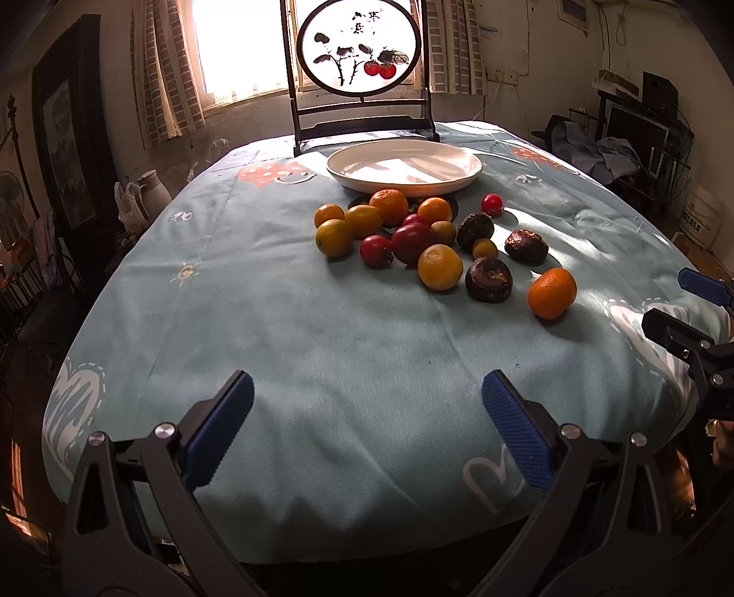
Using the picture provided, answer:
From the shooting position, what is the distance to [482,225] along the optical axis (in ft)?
0.847

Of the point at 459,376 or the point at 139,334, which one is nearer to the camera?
the point at 459,376

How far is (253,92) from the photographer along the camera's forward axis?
3.231 feet

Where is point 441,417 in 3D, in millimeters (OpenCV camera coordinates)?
(42, 71, 144)

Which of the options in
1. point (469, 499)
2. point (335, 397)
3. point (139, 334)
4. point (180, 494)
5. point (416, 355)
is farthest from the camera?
point (139, 334)

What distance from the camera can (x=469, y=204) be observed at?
0.361 m

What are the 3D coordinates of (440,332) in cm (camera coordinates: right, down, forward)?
(5.5, 3.1, 20.6)

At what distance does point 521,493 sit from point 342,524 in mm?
97

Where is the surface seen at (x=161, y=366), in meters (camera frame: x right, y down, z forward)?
(-0.178, 0.065, 0.189)

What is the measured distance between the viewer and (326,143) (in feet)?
2.170

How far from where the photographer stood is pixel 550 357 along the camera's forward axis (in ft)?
0.553

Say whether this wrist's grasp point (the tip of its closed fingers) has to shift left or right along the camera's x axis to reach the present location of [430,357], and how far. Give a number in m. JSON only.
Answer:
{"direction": "right", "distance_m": 0.044}

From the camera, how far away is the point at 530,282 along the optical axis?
238mm

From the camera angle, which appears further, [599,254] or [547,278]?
[599,254]

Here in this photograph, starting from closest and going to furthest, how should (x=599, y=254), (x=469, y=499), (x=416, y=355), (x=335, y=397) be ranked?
(x=469, y=499), (x=335, y=397), (x=416, y=355), (x=599, y=254)

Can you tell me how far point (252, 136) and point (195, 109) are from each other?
1.072 ft

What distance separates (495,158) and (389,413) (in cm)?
54.3

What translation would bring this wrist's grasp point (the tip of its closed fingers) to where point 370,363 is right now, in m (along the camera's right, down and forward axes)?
(0.002, 0.014, 0.056)

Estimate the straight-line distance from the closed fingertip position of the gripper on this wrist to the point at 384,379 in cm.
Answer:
5.0

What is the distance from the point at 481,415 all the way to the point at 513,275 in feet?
0.516

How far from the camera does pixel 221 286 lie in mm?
266

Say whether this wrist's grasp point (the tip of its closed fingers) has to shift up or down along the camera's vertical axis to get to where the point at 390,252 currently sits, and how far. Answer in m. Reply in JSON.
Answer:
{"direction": "up", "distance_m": 0.071}

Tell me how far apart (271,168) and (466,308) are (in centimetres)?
48.9

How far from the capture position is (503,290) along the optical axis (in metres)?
0.216

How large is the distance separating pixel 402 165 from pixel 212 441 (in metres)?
0.502

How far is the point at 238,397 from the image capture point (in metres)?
0.096

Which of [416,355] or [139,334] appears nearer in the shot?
[416,355]
